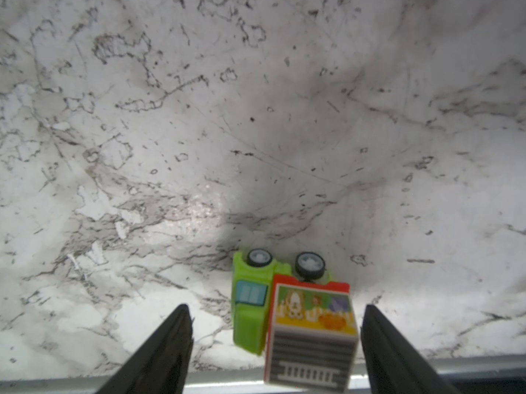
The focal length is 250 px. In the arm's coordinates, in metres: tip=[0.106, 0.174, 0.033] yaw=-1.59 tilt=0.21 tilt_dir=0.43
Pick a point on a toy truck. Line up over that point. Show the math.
Toy truck: at (280, 311)
Going straight down, the gripper lands at: (276, 320)
Gap right in the picture ~ 0.002 m
Gap up in the picture ~ 0.012 m
Picture right, in the arm's axes = (cos(yaw), sin(yaw)) = (cos(-1.59), sin(-1.59)) = (-0.019, -1.000)
Picture up, in the arm's axes = (-sin(yaw), cos(yaw)) = (1.000, -0.019)
Move = gap right * picture right + gap up * picture up = 0.002 * (-0.019, -1.000) + 0.012 * (1.000, -0.019) = (0.012, -0.002) m
New position = tip + move = (0.106, 0.174) + (0.012, -0.002) = (0.118, 0.172) m
Length of the move = sqrt(0.012**2 + (-0.002)**2) = 0.012 m
Lined up already (within 0.02 m)? 0.012 < 0.02, so yes
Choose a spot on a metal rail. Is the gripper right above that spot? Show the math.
Metal rail: at (49, 384)
Going straight down, the gripper lands at: (276, 320)
Gap right in the picture ~ -0.138 m
Gap up in the picture ~ -0.077 m
Picture right, in the arm's axes = (cos(yaw), sin(yaw)) = (cos(-1.59), sin(-1.59)) = (-0.019, -1.000)
Picture up, in the arm's axes = (-sin(yaw), cos(yaw)) = (1.000, -0.019)
Move = gap right * picture right + gap up * picture up = -0.138 * (-0.019, -1.000) + (-0.077) * (1.000, -0.019) = (-0.074, 0.139) m
New position = tip + move = (0.106, 0.174) + (-0.074, 0.139) = (0.032, 0.313) m
Length of the move = sqrt((-0.074)**2 + 0.139**2) = 0.157 m
Lined up (within 0.02 m)? 0.157 >= 0.02, so no
